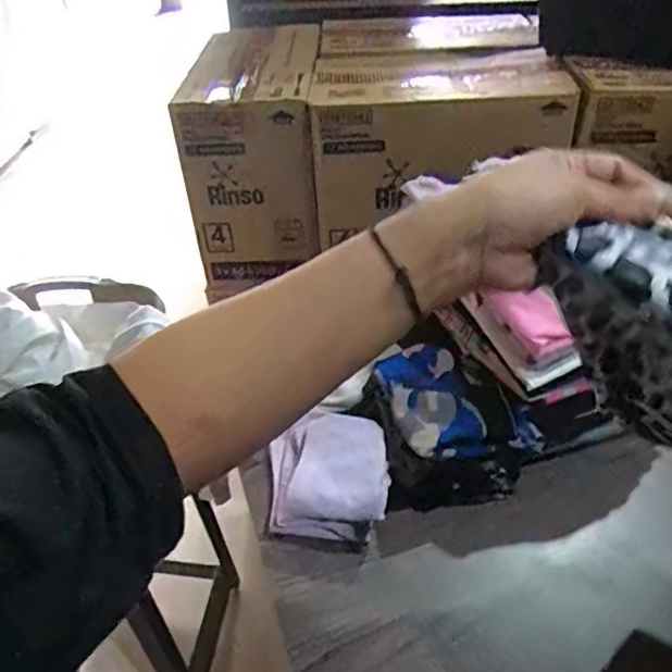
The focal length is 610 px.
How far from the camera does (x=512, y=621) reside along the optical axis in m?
0.59

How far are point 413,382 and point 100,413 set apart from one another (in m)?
0.48

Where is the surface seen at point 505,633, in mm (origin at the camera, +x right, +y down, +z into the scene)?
(161, 284, 583)

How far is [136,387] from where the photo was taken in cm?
30.1

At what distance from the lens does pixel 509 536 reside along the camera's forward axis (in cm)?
65.9

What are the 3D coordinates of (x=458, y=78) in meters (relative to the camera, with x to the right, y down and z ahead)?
(0.197, -0.414, 0.984)

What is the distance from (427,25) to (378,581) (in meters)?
0.99

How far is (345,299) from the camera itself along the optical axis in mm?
317

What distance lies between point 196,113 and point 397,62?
35.9 cm

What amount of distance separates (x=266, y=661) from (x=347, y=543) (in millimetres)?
818

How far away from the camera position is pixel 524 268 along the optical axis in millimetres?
323

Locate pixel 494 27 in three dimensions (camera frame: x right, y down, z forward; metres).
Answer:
(0.289, -0.563, 1.116)

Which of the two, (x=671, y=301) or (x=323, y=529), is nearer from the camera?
(x=671, y=301)

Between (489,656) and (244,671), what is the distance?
2.923 ft

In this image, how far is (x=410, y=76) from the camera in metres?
1.00

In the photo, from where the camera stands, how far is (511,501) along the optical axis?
682 mm

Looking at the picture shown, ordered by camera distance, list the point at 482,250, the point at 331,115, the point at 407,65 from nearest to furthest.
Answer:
the point at 482,250
the point at 331,115
the point at 407,65

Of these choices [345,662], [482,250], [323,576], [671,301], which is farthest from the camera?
[323,576]

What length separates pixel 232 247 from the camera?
1109 mm

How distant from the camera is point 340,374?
33.0 cm

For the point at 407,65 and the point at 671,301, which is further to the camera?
the point at 407,65

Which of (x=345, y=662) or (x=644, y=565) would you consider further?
(x=644, y=565)

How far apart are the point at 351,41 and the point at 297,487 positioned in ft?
2.78
